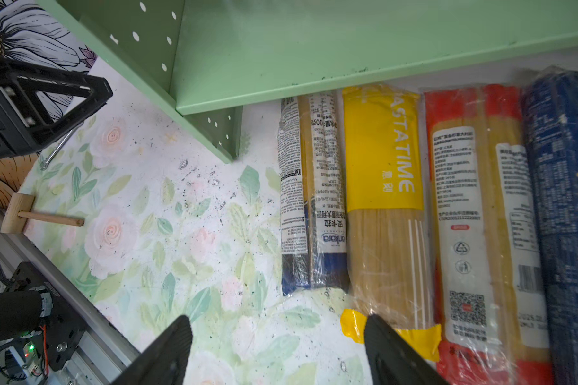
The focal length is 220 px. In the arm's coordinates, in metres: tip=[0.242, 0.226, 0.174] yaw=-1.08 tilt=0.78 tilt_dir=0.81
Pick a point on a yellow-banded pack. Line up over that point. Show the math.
Yellow-banded pack: at (382, 200)
Where the gripper would land: (318, 289)
Offset right in the picture ~ 0.072 m
Offset up in the picture ~ 0.084 m
Picture right, in the arm's axes = (cos(yaw), sin(yaw)) = (cos(-1.08), sin(-1.08)) = (0.471, -0.882)
Picture up, in the arm's axes = (-sin(yaw), cos(yaw)) = (0.882, 0.471)
Move = offset right * picture right + offset up * picture up = 0.072 * (0.471, -0.882) + 0.084 * (0.882, 0.471) = (0.108, -0.024) m
New position = tip + move = (0.242, 0.226) + (0.108, -0.024) = (0.350, 0.202) m
Distance to move = sqrt(0.108**2 + (-0.024)**2) = 0.111 m
Already lined up (within 0.02 m)? 0.111 >= 0.02, so no
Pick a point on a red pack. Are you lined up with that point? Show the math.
Red pack: at (475, 216)
Where the gripper would land: (318, 289)
Offset right in the picture ~ 0.148 m
Offset up in the picture ~ 0.065 m
Picture right, in the arm's axes = (cos(yaw), sin(yaw)) = (cos(-1.08), sin(-1.08)) = (0.471, -0.882)
Picture up, in the arm's axes = (-sin(yaw), cos(yaw)) = (0.882, 0.471)
Move = offset right * picture right + offset up * picture up = 0.148 * (0.471, -0.882) + 0.065 * (0.882, 0.471) = (0.127, -0.100) m
New position = tip + move = (0.242, 0.226) + (0.127, -0.100) = (0.369, 0.126) m
Distance to move = sqrt(0.127**2 + (-0.100)**2) = 0.162 m
Lined up (within 0.02 m)? 0.162 >= 0.02, so no
